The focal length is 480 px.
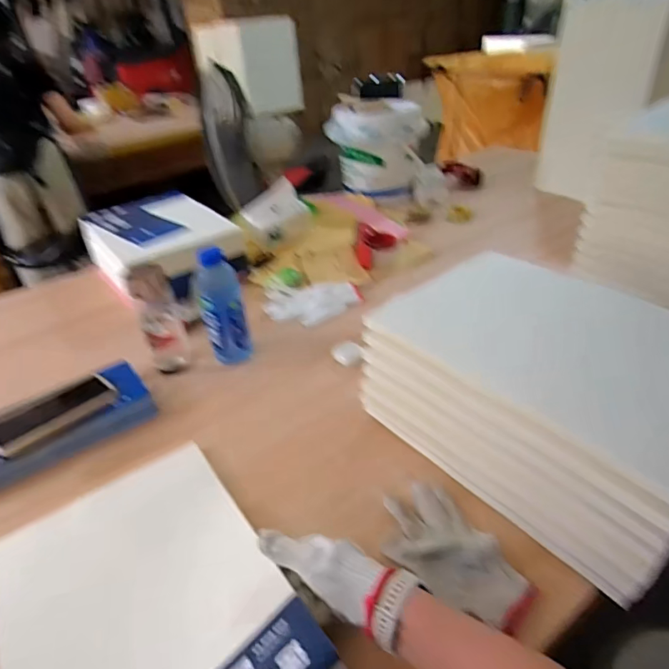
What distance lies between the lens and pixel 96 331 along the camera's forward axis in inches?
37.98

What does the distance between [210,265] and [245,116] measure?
0.834 meters

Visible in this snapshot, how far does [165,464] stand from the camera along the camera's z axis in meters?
0.635

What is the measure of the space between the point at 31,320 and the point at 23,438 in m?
0.412

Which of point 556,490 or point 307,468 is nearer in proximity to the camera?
point 556,490

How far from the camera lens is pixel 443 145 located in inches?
101.26

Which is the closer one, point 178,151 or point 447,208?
point 447,208

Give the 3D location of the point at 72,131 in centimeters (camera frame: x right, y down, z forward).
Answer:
(-122.7, -95.3, 222.9)

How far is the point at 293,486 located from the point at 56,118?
2.347 meters

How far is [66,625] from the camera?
0.465 metres

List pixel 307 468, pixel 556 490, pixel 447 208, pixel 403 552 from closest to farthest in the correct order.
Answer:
pixel 556 490 → pixel 403 552 → pixel 307 468 → pixel 447 208

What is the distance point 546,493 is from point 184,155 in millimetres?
2511

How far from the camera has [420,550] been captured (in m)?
0.508

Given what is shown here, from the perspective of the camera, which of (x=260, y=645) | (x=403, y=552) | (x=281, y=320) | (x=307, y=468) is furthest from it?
(x=281, y=320)

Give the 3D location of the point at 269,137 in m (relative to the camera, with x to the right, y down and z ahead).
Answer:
(-0.190, -0.580, 1.401)

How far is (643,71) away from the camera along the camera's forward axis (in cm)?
107.7

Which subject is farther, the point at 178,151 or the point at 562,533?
the point at 178,151

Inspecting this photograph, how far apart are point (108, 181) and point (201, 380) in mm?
1940

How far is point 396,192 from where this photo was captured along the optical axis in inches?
56.05

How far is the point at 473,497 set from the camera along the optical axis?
55.7 cm

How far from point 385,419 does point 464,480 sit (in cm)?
13.0

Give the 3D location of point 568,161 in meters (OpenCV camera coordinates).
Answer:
(0.627, -0.464, 1.274)

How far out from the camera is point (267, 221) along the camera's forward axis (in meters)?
1.138
